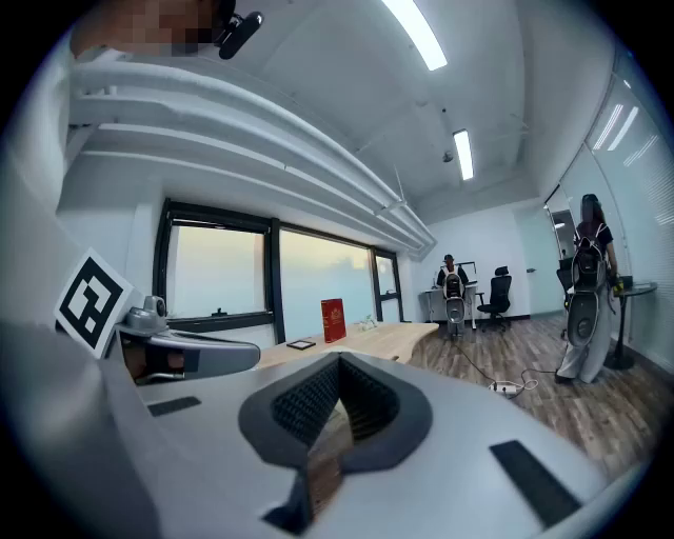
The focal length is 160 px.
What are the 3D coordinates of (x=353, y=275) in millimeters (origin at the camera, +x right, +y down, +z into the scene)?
(215, 31, 2207)

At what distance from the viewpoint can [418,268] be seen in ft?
11.322

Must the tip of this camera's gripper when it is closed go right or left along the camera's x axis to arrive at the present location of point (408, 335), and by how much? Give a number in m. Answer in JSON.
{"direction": "right", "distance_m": 0.441}

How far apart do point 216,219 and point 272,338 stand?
108.3 centimetres

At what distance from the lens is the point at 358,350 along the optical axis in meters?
0.778

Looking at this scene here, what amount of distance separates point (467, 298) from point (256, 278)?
349.3 cm

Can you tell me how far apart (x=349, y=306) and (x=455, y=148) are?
311.2 cm

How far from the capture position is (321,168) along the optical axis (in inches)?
43.61

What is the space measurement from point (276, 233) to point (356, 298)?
4.454ft

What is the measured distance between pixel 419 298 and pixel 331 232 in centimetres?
254.3

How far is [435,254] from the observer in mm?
3347

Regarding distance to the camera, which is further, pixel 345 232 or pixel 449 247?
pixel 449 247

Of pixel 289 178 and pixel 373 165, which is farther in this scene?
pixel 373 165

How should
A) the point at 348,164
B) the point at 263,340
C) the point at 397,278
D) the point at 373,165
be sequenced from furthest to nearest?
1. the point at 397,278
2. the point at 373,165
3. the point at 263,340
4. the point at 348,164

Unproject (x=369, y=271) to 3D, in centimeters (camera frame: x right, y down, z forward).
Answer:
(49.8, -3.2, 250.8)

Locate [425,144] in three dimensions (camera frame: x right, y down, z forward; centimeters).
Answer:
(141.7, -206.8, 195.9)

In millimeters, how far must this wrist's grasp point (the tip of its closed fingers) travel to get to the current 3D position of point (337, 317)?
950

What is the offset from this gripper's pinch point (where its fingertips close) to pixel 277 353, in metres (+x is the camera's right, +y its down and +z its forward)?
(-0.330, 0.394, 0.699)

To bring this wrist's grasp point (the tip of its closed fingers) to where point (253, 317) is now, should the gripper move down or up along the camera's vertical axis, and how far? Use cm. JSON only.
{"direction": "down", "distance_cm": 30.1}

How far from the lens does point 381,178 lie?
2.472 metres

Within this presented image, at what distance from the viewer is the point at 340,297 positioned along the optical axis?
6.463ft

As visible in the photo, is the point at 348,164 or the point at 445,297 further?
the point at 445,297

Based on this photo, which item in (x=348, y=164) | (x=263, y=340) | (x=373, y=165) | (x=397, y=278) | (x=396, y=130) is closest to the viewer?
(x=348, y=164)

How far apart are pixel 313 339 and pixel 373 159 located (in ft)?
9.087

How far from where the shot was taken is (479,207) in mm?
2613

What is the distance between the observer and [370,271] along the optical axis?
2.524m

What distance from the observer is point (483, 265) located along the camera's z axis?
258.3cm
